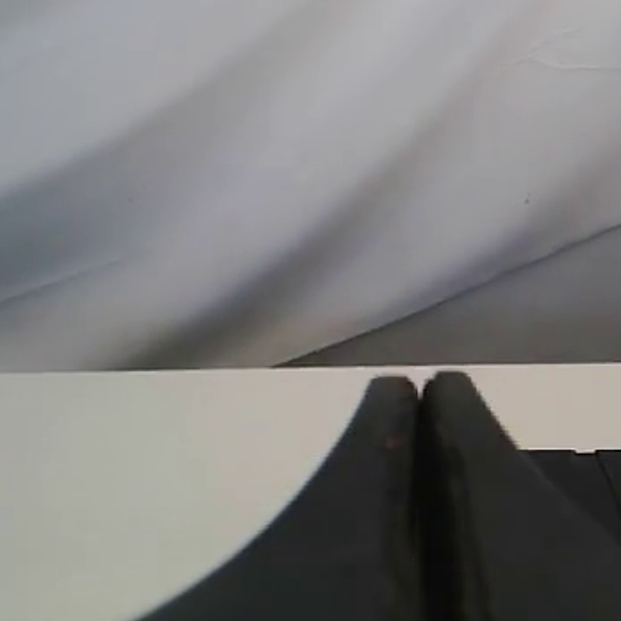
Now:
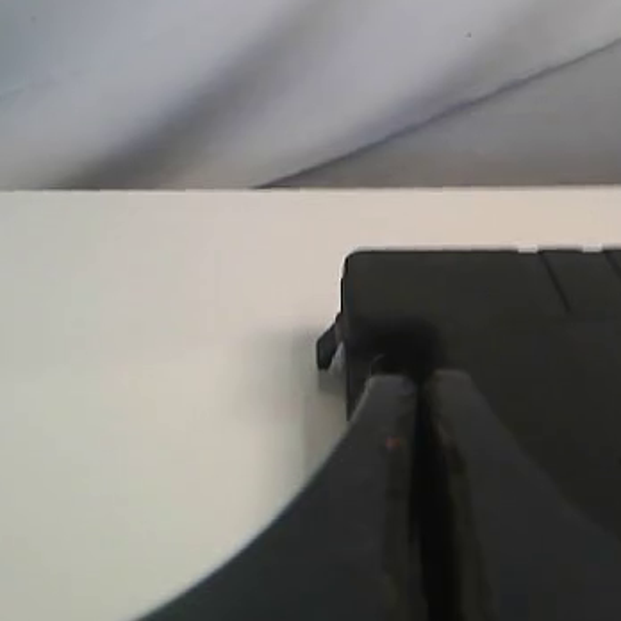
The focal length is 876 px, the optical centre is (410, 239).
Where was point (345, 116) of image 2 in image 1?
[410, 278]
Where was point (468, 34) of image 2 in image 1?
[524, 201]
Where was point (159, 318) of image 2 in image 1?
[242, 510]
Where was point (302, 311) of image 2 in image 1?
hidden
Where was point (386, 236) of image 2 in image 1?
hidden
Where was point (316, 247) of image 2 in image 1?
hidden
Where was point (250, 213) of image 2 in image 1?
[323, 393]
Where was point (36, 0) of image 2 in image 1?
[132, 186]
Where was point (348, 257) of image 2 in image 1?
hidden
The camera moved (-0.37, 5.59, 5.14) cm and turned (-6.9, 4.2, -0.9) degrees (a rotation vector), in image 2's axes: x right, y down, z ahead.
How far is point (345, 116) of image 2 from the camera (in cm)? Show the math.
Same point in image 1: (410, 278)
Lens distortion: small
With the camera's turn undone = (410, 278) rotated by (6.9, -4.2, 0.9) degrees = (346, 172)
Disparity in y = 172 - 116 = 56 px
Pixels from centre = 172 - 239 = -67 px
Depth = (focal length · move down - pixels from centre · move ahead) / disparity = (876 · 5.59 - (-67) · 5.14) / 56 = (4896.84 - (-344.38)) / 56 = 5241.22 / 56 = 93.6 cm
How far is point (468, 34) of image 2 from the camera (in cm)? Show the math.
Same point in image 1: (524, 201)
Lens distortion: small
With the camera's turn undone = (524, 201) rotated by (6.9, -4.2, 0.9) degrees = (462, 96)
Disparity in y = 96 - 34 = 62 px
Pixels from centre = 96 - 239 = -143 px
Depth = (focal length · move down - pixels from centre · move ahead) / disparity = (876 · 5.59 - (-143) · 5.14) / 62 = (4896.84 - (-735.02)) / 62 = 5631.86 / 62 = 90.8 cm
